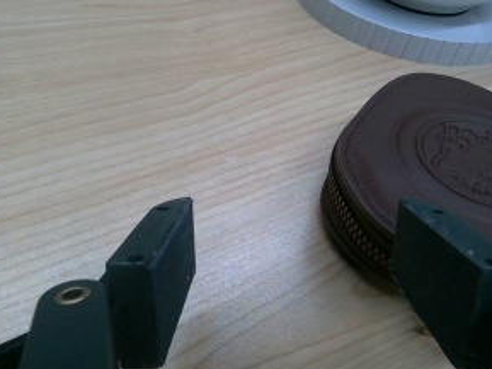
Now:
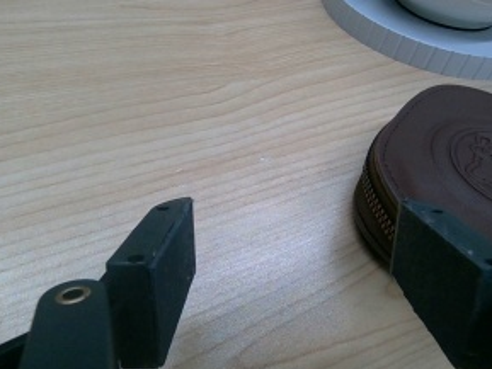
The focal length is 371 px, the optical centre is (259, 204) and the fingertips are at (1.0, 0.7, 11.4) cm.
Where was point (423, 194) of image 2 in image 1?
[386, 190]
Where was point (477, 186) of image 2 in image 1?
[443, 178]
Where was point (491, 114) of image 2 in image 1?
[462, 102]
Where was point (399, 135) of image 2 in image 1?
[364, 128]
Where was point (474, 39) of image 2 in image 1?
[450, 24]
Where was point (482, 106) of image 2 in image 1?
[454, 93]
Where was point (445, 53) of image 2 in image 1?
[419, 40]
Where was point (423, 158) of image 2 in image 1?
[387, 152]
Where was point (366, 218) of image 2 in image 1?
[332, 216]
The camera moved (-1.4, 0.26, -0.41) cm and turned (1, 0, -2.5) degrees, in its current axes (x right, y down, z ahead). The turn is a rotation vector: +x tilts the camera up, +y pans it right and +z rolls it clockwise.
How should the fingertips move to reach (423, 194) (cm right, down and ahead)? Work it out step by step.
Same point in image 1: (386, 190)
Lens distortion: small
With the camera's turn undone = (386, 190) rotated by (-1, 0, 2.5) degrees = (386, 202)
Parallax in x = 386 - 423 = -37 px
Pixels from centre = 386 - 259 = 127 px
Depth = (focal length · move right - pixels from centre · move ahead) / parallax = (371 · (-1.4) - 127 · (-0.41)) / (-37) = (-519.4 - (-52.07)) / (-37) = -467.33 / (-37) = 12.6 cm
Right of the camera = (x - centre x) · depth / focal length = (423 - 259) · 12.6 / 371 = 5.6 cm
Down from the camera = (y - centre y) · depth / focal length = (194 - 204) · 12.6 / 371 = -0.3 cm
Offset = (right, down, depth) - fingertips = (5.6, -0.3, 12.6) - (1.0, 0.7, 11.4) = (4.6, -1.0, 1.2) cm
Is that point where the fingertips would close? no
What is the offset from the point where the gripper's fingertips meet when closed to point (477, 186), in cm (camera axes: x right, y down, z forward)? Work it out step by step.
Same point in image 1: (443, 178)
Lens distortion: small
With the camera's turn undone = (443, 178) rotated by (-1, 0, 2.5) degrees = (444, 193)
Parallax in x = 444 - 477 = -33 px
Pixels from centre = 444 - 259 = 185 px
Depth = (focal length · move right - pixels from centre · move ahead) / parallax = (371 · (-1.4) - 185 · (-0.41)) / (-33) = (-519.4 - (-75.85)) / (-33) = -443.55 / (-33) = 13.4 cm
Right of the camera = (x - centre x) · depth / focal length = (477 - 259) · 13.4 / 371 = 7.9 cm
Down from the camera = (y - centre y) · depth / focal length = (186 - 204) · 13.4 / 371 = -0.7 cm
Offset = (right, down, depth) - fingertips = (7.9, -0.7, 13.4) - (1.0, 0.7, 11.4) = (6.9, -1.4, 2.0) cm
Is that point where the fingertips would close? no
